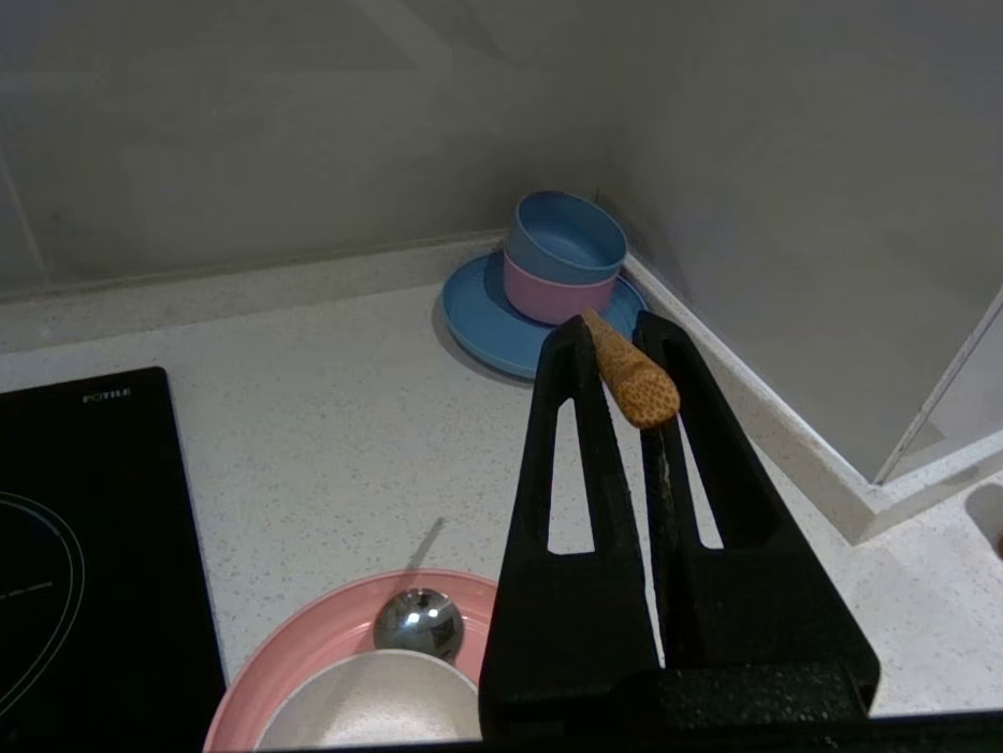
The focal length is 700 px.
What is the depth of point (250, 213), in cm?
60.4
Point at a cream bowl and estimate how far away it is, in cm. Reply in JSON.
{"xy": [369, 709], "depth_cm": 36.7}
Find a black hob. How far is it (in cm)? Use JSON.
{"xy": [15, 560], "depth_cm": 40.7}
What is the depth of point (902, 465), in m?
0.497
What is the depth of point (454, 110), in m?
0.639
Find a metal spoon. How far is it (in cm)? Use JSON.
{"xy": [420, 625], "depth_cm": 39.7}
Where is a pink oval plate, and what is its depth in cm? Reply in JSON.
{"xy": [315, 636], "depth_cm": 39.5}
